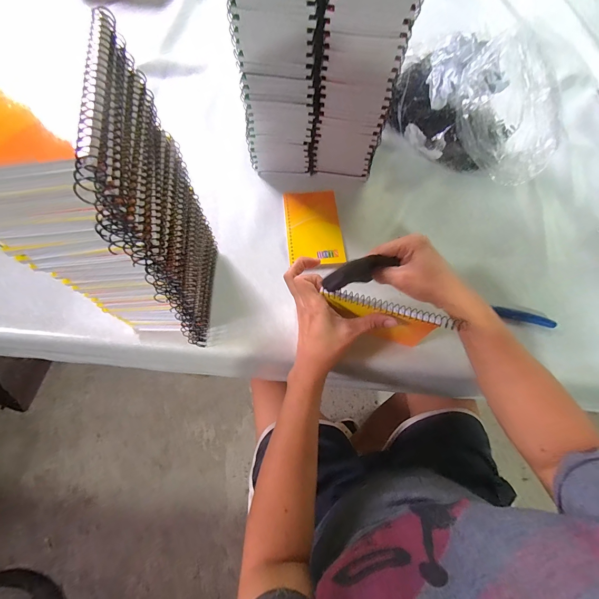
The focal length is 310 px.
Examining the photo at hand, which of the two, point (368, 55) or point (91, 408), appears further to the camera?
point (91, 408)

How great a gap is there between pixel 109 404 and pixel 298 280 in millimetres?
1053

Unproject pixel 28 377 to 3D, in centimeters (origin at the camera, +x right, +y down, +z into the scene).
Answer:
(-95.4, 27.6, 107.8)

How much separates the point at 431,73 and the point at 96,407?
130.0 centimetres

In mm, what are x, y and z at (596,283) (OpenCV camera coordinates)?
(423, -22, 435)

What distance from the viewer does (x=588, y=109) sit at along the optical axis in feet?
1.847

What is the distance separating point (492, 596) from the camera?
192 millimetres

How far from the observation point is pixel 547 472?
30.7cm

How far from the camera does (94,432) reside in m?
1.041

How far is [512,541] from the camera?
0.226 metres

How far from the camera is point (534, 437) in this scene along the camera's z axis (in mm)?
305

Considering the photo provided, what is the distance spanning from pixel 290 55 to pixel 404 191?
0.846 ft

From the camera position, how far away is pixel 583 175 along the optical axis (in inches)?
19.87

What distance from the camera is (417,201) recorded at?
488 mm

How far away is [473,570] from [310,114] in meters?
0.489

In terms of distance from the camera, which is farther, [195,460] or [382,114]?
[195,460]

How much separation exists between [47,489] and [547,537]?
4.398 ft

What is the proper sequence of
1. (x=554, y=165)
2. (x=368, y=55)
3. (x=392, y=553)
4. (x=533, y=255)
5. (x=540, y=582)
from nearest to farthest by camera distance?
(x=540, y=582), (x=392, y=553), (x=368, y=55), (x=533, y=255), (x=554, y=165)

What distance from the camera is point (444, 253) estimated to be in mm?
448

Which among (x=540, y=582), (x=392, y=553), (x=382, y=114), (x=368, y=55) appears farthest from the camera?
(x=382, y=114)

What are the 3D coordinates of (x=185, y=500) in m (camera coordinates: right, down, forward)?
(-0.369, 0.648, 0.988)

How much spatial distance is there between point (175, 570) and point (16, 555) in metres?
0.497

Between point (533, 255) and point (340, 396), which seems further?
point (340, 396)
